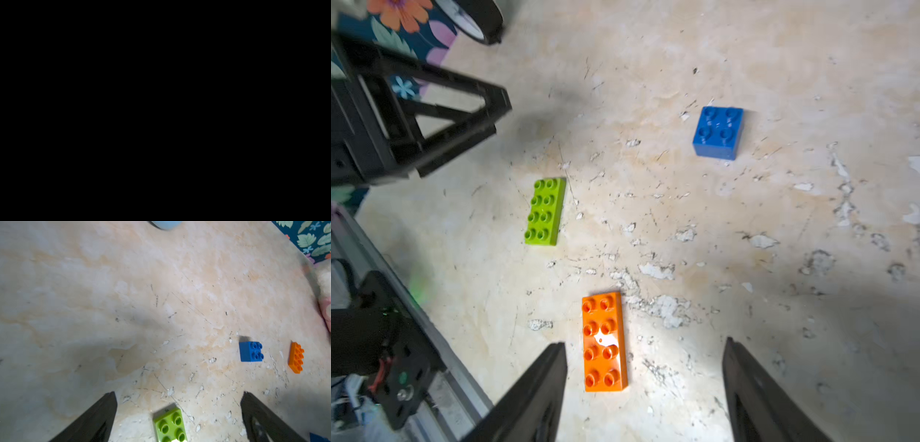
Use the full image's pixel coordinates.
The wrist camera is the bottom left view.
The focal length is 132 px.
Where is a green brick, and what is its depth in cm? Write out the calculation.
Location: (170, 424)
Opposite edges: (155, 429), (183, 424)
Apparent span = √((183 - 155)² + (429 - 424)²) = 28 px
Actual span ≈ 3.2 cm
Distance = focal length × actual span / apparent span = 132 × 3.2 / 28 = 15.1 cm
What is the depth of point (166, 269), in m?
0.197
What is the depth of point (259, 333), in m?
0.275
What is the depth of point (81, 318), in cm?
13.6
